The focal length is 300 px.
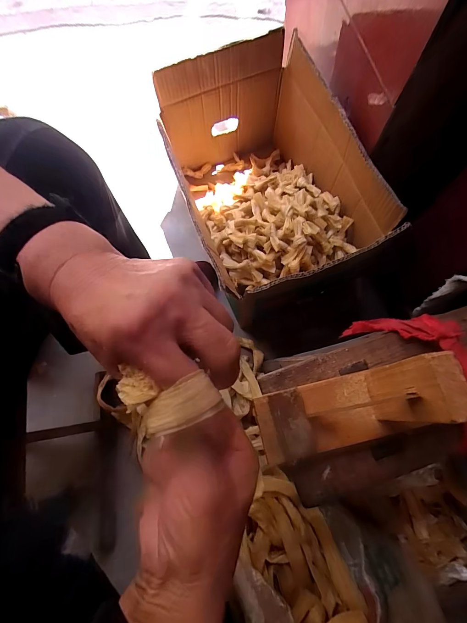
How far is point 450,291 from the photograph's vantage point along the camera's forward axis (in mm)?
438

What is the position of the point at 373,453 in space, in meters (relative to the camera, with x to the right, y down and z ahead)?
(0.133, 0.134, 0.286)

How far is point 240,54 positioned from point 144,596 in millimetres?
741

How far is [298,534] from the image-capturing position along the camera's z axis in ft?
1.432

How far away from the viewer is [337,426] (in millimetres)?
272

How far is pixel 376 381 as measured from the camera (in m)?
0.263

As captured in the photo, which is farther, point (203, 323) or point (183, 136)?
point (183, 136)

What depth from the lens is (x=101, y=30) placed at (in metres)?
1.148

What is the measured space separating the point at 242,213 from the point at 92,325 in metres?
0.458

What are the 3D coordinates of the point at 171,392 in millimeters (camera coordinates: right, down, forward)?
(-31, 41, 153)

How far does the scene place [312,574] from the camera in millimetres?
411

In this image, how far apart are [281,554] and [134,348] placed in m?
0.428

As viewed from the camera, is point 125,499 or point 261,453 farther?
point 125,499

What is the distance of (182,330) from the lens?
0.524ft

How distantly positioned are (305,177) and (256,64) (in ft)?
0.757

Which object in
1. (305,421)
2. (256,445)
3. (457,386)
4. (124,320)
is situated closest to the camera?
(124,320)

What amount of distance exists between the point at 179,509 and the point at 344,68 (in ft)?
2.443

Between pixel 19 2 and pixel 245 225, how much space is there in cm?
158.9

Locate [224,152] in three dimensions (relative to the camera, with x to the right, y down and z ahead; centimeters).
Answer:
(-2.3, -40.4, 76.7)

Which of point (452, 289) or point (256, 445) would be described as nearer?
point (452, 289)

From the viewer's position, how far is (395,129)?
452 mm

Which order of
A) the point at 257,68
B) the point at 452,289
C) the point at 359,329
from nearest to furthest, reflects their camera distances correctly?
1. the point at 359,329
2. the point at 452,289
3. the point at 257,68

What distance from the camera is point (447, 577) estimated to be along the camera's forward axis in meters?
0.369
